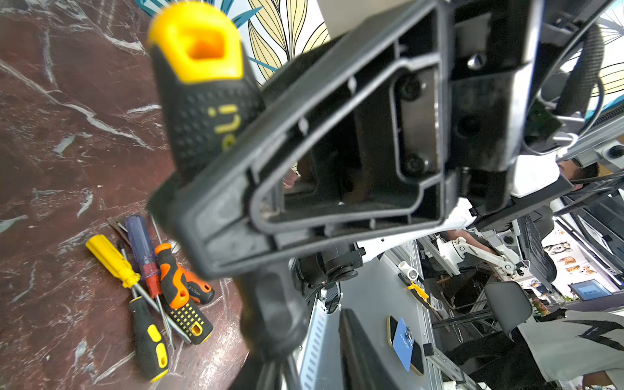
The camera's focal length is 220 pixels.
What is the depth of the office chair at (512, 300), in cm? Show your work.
Physical size ≈ 31.5 cm
Opposite edges: (492, 312), (525, 293)
Size in the image = √((525 − 492)² + (312 − 293)²) = 38 px
Distance = focal length × physical size ÷ size in the image = 220 × 31.5 ÷ 38 = 182.4 cm
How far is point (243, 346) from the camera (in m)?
0.322
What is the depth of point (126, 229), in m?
0.290
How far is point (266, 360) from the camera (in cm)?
6.4
